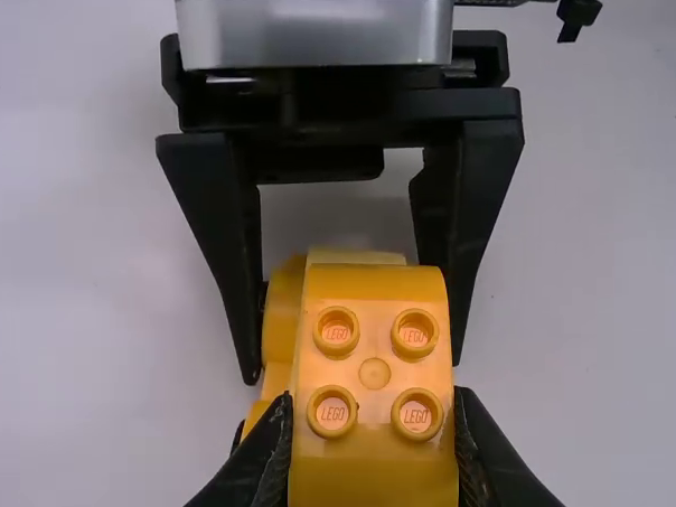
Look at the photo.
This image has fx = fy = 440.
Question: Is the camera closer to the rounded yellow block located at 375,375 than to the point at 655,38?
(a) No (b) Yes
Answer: (b) Yes

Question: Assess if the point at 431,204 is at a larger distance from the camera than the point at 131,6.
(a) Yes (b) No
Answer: (b) No

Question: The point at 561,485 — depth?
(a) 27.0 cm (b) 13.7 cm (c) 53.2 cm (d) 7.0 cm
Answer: (b) 13.7 cm

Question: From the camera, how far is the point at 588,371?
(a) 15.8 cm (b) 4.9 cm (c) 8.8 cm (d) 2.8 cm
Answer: (a) 15.8 cm

